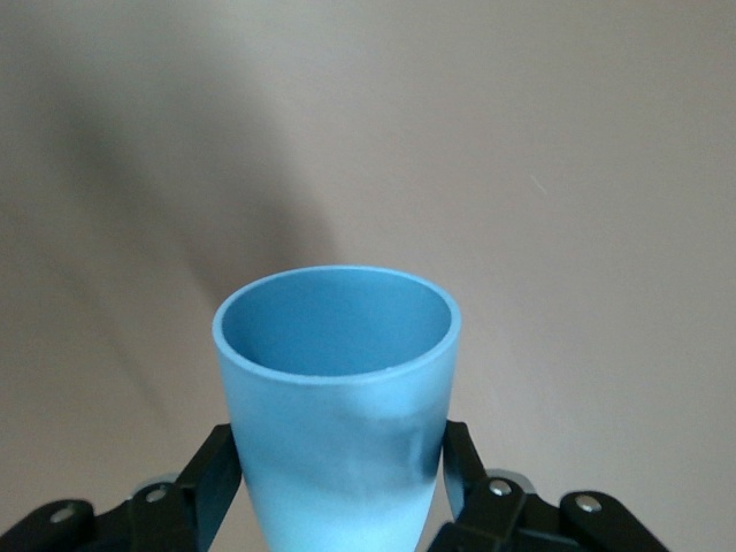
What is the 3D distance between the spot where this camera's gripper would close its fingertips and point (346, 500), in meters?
0.033

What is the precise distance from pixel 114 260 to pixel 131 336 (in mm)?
54

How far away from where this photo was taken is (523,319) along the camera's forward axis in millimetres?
320

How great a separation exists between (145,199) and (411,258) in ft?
0.607

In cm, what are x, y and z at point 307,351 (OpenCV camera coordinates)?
(-2.6, 3.0, 18.4)

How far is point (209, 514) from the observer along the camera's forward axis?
12.4cm

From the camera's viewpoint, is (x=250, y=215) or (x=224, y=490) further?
(x=250, y=215)

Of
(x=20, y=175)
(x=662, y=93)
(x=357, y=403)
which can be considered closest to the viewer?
(x=357, y=403)

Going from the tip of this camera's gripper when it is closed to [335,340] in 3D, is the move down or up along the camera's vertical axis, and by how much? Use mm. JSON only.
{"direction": "up", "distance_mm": 34}

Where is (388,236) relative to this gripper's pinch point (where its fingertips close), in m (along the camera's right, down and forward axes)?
(0.023, -0.089, 0.147)

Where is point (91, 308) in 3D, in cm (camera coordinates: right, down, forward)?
(-19.3, 2.1, 30.4)

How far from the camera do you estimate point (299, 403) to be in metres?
0.117

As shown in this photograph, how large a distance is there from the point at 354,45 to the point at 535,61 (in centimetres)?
12.6

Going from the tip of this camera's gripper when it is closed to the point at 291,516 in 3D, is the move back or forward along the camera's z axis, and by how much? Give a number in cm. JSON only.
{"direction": "back", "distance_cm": 2.6}

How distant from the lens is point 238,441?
139 millimetres

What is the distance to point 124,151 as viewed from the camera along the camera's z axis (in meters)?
0.296

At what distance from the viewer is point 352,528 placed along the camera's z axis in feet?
0.451

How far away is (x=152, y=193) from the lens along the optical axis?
299mm

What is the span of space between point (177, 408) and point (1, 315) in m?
0.135

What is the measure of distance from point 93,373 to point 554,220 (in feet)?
1.121

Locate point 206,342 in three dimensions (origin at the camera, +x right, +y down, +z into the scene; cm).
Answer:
(-11.5, 4.5, 31.0)

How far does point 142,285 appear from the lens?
0.304 metres

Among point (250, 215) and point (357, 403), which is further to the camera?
point (250, 215)

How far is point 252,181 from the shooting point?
0.993 feet

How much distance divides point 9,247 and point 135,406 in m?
0.136

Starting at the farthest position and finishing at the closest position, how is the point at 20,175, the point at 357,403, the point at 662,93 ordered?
the point at 662,93 > the point at 20,175 > the point at 357,403

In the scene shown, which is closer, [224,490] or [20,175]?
[224,490]
